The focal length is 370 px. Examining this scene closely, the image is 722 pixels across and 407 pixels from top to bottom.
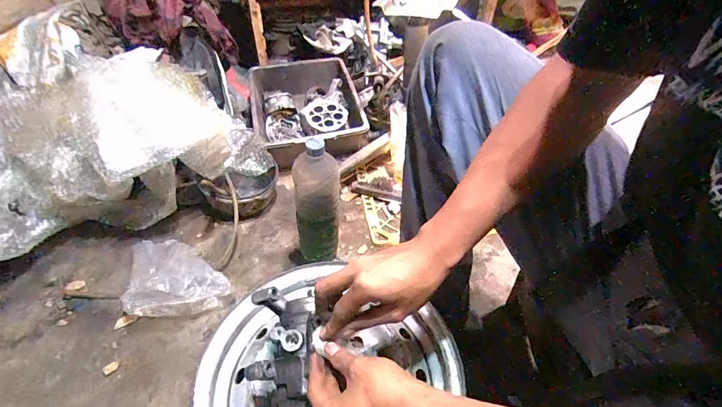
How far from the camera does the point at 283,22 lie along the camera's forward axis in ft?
3.956

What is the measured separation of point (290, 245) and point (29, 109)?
598 mm

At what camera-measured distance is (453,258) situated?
37.6 centimetres

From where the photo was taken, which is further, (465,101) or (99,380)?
(99,380)

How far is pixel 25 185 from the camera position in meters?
0.730

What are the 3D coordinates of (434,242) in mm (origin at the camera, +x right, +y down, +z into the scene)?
(76, 41, 385)

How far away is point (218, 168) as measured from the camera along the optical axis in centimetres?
86.7

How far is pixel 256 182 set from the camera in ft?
3.089

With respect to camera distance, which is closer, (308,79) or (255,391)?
(255,391)

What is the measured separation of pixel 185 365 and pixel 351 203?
506 mm

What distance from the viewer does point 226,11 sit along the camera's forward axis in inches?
43.69

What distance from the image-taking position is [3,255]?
70.3 cm

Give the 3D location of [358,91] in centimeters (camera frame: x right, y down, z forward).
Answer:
(-0.7, -36.1, 119.0)

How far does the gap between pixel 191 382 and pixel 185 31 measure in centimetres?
81.0

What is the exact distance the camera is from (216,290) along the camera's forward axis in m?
0.712

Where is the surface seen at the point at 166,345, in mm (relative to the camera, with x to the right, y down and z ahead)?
(-356, 260, 680)

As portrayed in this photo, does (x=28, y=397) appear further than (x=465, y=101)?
Yes

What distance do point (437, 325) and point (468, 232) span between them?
22.4 cm

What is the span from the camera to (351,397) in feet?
1.114

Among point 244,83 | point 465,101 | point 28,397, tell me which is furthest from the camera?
point 244,83

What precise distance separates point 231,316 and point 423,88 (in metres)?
0.429

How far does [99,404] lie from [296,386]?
41.7cm

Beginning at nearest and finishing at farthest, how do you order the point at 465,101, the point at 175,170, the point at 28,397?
1. the point at 465,101
2. the point at 28,397
3. the point at 175,170
